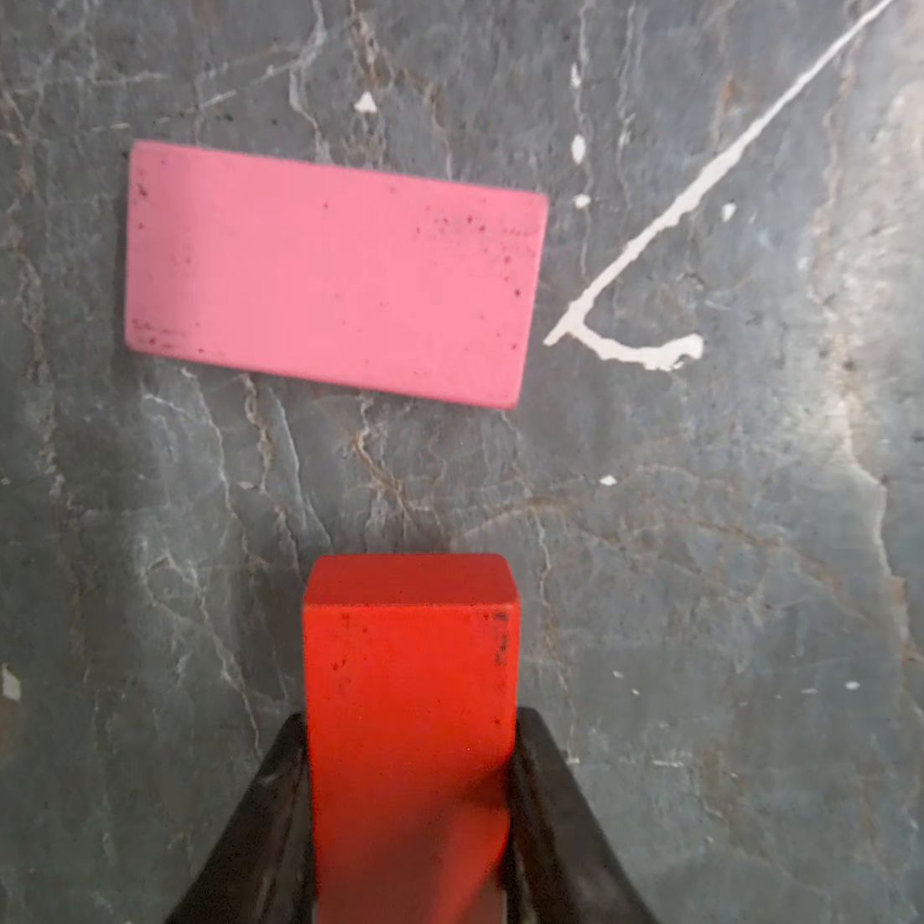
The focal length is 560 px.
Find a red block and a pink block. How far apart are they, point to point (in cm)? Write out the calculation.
Red block: pixel (412, 625), depth ≈ 7.3 cm
Pink block: pixel (340, 276), depth ≈ 8.1 cm
Difference in the image plane ≈ 4.6 cm
Depth difference = 8.1 - 7.3 = 0.8 cm
Total distance = sqrt(difference in the image plane^2 + depth difference^2) = sqrt(4.6^2 + 0.8^2) = 4.7 cm
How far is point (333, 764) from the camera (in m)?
0.077
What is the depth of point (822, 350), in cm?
8.9
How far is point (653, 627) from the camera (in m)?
0.100
